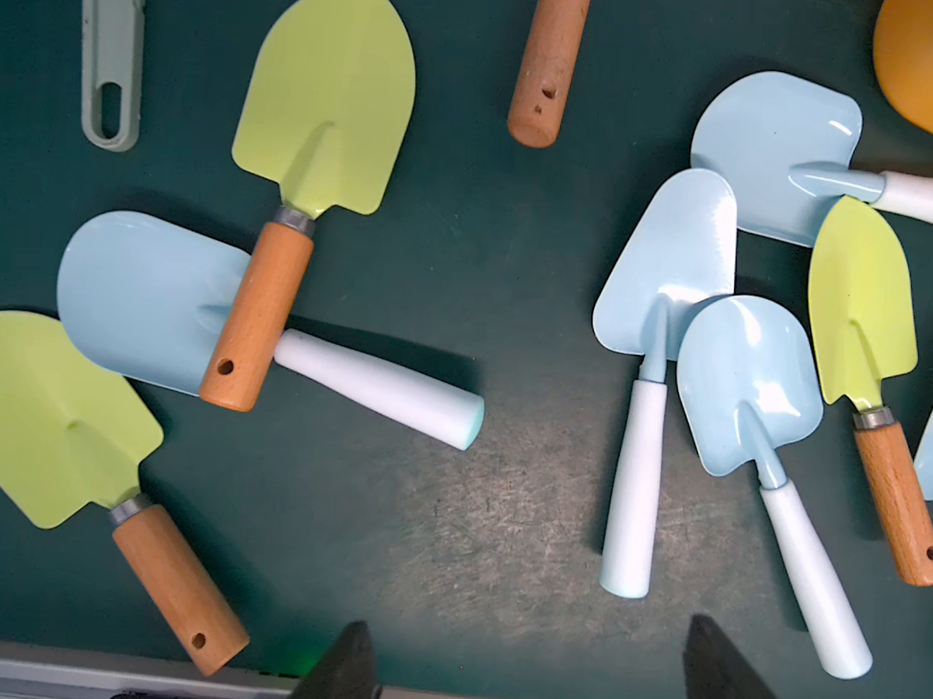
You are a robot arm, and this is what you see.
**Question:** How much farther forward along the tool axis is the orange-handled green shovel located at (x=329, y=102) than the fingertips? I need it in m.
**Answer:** 0.197 m

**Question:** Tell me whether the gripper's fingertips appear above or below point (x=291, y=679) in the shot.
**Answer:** Above

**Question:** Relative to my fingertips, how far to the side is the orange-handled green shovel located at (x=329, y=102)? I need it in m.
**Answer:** 0.094 m left

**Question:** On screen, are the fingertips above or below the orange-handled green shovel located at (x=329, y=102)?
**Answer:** Below

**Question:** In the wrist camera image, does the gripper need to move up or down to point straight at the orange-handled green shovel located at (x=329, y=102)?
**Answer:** Up

